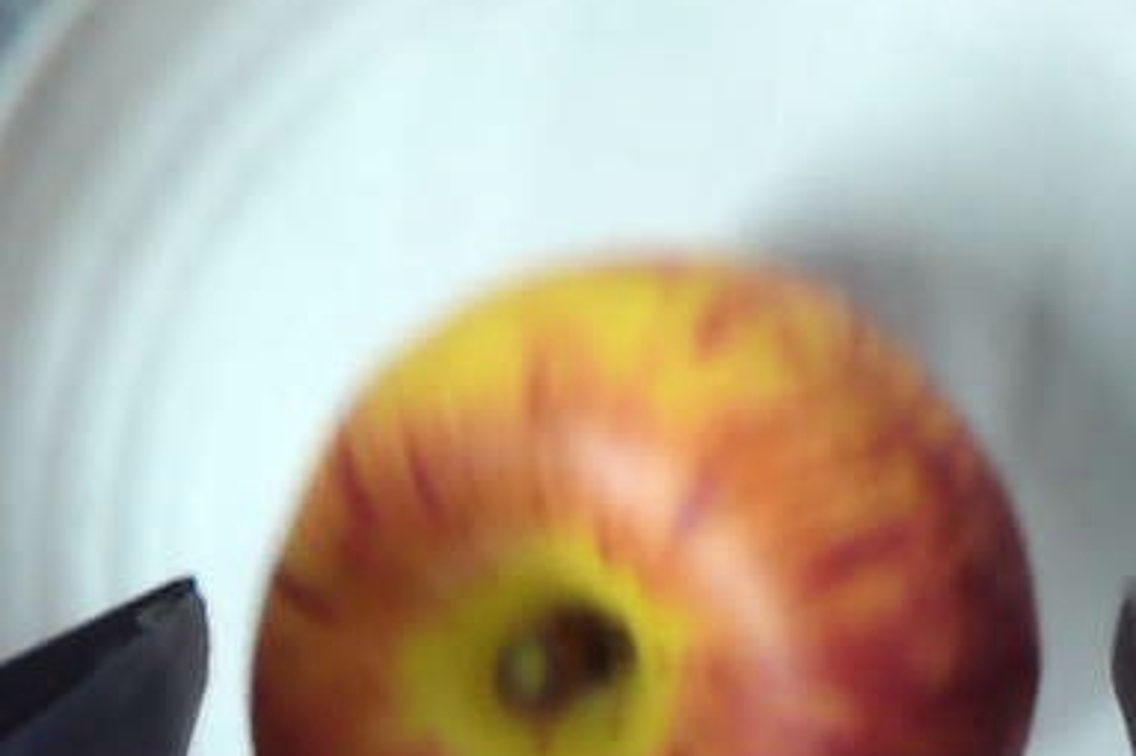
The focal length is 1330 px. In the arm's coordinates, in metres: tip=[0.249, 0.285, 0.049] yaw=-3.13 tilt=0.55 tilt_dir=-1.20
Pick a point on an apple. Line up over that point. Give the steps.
Apple: at (648, 644)
Spot straight below the gripper: (687, 615)
Error right in the image ~ 0.003 m
Error up in the image ~ -0.001 m
Image right, in the arm's axes = (cos(yaw), sin(yaw)) = (cos(-3.13), sin(-3.13)) = (-1.000, -0.012)
Image up, in the arm's axes = (-sin(yaw), cos(yaw)) = (0.012, -1.000)
Move = error right * image right + error up * image up = 0.003 * (-1.000, -0.012) + (-0.001) * (0.012, -1.000) = (-0.003, 0.001) m
Target = tip + move = (0.249, 0.285) + (-0.003, 0.001) = (0.246, 0.286) m
Distance to move = sqrt((-0.003)**2 + 0.001**2) = 0.003 m
Already lined up (within 0.02 m)? 0.003 < 0.02, so yes
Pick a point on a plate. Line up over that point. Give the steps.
Plate: at (606, 7)
Spot straight below the gripper: (687, 615)
Error right in the image ~ -0.015 m
Error up in the image ~ 0.073 m
Image right, in the arm's axes = (cos(yaw), sin(yaw)) = (cos(-3.13), sin(-3.13)) = (-1.000, -0.012)
Image up, in the arm's axes = (-sin(yaw), cos(yaw)) = (0.012, -1.000)
Move = error right * image right + error up * image up = -0.015 * (-1.000, -0.012) + 0.073 * (0.012, -1.000) = (0.016, -0.073) m
Target = tip + move = (0.249, 0.285) + (0.016, -0.073) = (0.265, 0.212) m
Distance to move = sqrt(0.016**2 + (-0.073)**2) = 0.075 m
Already lined up (within 0.02 m)? 0.075 >= 0.02, so no
